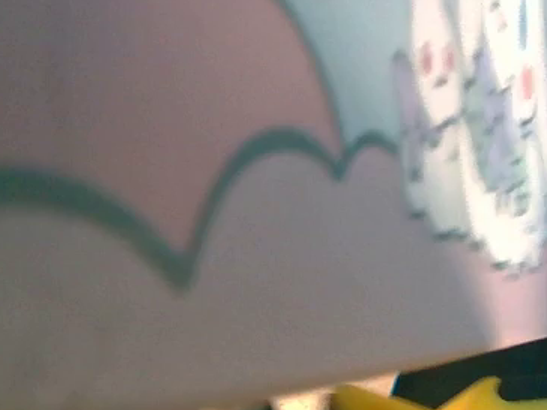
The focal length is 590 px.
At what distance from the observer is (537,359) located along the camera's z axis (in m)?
0.647

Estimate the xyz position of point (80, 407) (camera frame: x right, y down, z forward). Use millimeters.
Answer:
(-23, 24, 67)

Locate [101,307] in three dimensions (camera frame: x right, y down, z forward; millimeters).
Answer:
(-20, 12, 68)

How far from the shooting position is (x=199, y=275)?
81 millimetres

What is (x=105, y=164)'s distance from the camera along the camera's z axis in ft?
0.220

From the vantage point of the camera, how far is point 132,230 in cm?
7.1

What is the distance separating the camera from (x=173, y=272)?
7.7cm

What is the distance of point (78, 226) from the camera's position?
0.213ft

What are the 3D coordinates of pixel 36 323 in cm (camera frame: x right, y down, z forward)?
(-2.5, 1.3, 6.2)

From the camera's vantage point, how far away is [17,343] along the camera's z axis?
0.199 ft

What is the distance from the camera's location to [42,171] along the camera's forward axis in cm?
6.1

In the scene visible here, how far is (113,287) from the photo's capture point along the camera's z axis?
69mm
